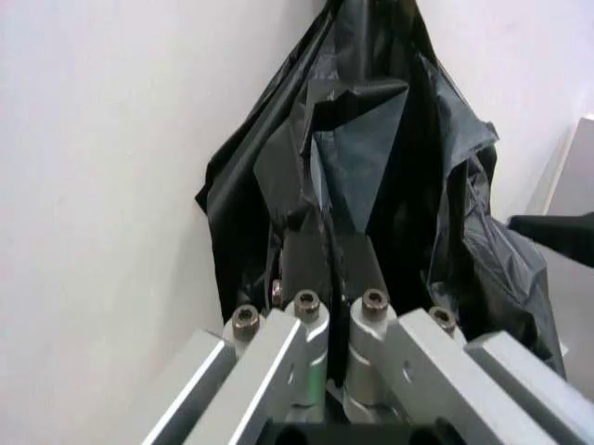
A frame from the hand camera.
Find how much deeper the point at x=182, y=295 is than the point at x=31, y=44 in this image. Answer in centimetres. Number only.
10.4
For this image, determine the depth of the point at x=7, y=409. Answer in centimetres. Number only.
23.5
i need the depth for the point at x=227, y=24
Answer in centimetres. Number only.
22.1
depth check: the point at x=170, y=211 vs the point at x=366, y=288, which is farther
point at x=170, y=211
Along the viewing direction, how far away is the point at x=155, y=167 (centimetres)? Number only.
23.0
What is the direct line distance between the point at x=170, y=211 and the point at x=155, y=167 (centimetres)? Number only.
3.1
